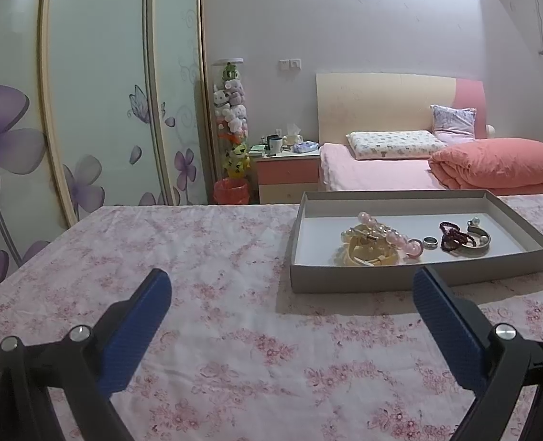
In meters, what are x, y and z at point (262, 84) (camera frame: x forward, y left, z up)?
(2.141, 0.086, 1.062)

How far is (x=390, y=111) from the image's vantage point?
2.041m

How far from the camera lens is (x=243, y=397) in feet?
0.628

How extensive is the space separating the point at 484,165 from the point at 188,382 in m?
1.345

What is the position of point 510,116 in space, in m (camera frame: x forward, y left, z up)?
(1.933, -2.225, 0.916)

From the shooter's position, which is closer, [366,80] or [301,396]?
[301,396]

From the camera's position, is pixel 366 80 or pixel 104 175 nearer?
pixel 104 175

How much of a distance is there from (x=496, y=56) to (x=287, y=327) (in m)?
2.910

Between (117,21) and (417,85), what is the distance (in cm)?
211.5

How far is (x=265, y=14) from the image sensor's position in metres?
1.893

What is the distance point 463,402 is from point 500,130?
286.1cm

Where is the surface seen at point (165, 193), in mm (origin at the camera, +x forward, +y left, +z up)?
(1637, 623, 146)

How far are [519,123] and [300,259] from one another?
2955 mm

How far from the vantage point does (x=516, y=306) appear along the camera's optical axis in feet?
0.708

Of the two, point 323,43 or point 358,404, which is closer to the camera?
point 358,404

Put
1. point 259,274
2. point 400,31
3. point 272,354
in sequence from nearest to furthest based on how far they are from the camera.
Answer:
point 272,354 < point 259,274 < point 400,31

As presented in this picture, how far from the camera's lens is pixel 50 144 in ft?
2.315

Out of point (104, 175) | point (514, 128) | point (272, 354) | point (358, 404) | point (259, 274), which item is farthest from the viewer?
point (514, 128)

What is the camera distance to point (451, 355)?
0.233 feet

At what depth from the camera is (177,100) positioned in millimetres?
1702

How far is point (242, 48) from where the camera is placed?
79.95 inches

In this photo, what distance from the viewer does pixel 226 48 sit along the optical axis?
6.694ft

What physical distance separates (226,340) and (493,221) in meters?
0.425
